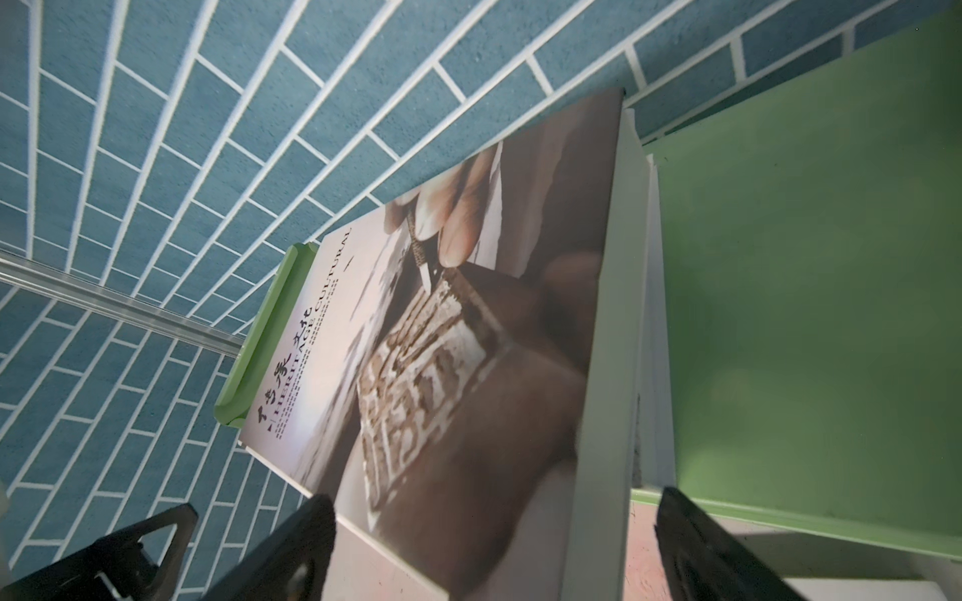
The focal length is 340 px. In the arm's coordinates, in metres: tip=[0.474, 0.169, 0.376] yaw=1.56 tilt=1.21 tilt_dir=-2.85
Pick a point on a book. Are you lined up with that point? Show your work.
Book: at (469, 389)
Spot straight below the gripper: (489, 510)
Gap right in the picture ≈ -0.006 m
Gap up in the picture ≈ 0.035 m
Picture right, in the arm's axes = (cos(yaw), sin(yaw)) = (cos(1.56), sin(1.56)) = (0.011, 1.000)
Picture up, in the arm's axes = (-sin(yaw), cos(yaw)) = (-1.000, 0.011)
Move = gap right × picture right + gap up × picture up = -0.006 × (0.011, 1.000) + 0.035 × (-1.000, 0.011) = (-0.035, -0.006) m
Target = tip + move = (0.474, 0.169) + (-0.035, -0.006) = (0.439, 0.163) m
Length of the move = √((-0.035)² + (-0.006)²) = 0.036 m
Lined up (within 0.02 m)? 0.036 ≥ 0.02, so no
